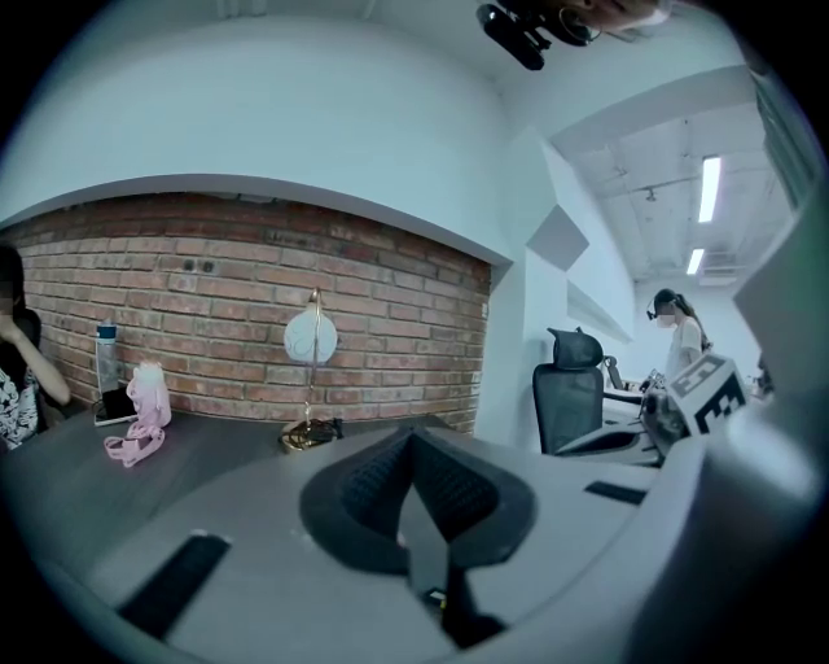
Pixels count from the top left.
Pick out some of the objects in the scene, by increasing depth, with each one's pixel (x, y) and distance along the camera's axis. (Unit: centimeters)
1. gold table lamp: [306, 433]; 42.0 cm
2. black office chair: [569, 389]; 62.4 cm

